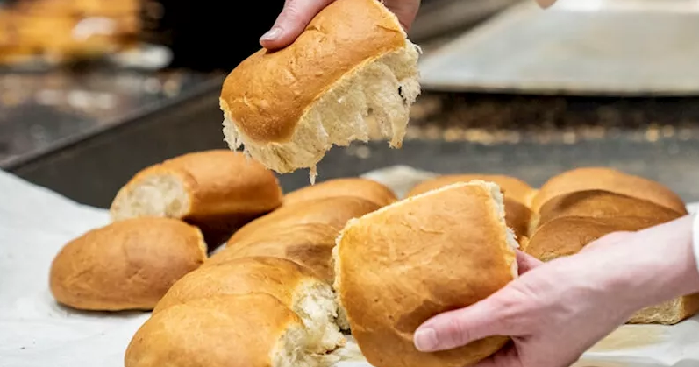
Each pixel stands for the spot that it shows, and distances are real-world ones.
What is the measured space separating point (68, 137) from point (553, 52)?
1.65 meters

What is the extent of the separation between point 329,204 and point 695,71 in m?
1.80

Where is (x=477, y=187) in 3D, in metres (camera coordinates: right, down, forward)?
(0.17, 0.01, 1.58)

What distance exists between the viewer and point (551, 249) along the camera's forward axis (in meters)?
1.85

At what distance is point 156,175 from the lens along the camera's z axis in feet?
7.62

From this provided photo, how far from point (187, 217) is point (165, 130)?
3.27ft

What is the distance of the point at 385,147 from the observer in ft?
10.3

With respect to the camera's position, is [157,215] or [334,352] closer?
[334,352]

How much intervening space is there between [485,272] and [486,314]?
71 millimetres

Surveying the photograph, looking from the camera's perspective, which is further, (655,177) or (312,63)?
(655,177)

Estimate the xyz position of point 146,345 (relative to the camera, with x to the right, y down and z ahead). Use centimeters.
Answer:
(-28, 23, 163)

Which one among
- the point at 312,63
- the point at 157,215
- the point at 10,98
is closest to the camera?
the point at 312,63

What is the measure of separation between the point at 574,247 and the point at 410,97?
0.36m

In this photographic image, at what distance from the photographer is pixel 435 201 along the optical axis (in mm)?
1574

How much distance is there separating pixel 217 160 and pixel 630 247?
1077mm

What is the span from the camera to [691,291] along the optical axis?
144 cm

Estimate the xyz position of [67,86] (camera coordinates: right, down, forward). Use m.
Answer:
(-1.00, -0.34, 4.15)

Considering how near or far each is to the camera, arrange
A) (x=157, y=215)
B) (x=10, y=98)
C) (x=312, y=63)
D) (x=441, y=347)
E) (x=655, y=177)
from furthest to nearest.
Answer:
(x=10, y=98), (x=655, y=177), (x=157, y=215), (x=312, y=63), (x=441, y=347)

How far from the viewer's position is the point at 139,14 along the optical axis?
4635mm

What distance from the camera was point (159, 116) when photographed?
10.9 feet

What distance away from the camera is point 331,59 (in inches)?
70.2

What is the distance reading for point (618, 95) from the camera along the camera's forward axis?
3340 mm

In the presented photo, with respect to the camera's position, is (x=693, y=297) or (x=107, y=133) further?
(x=107, y=133)
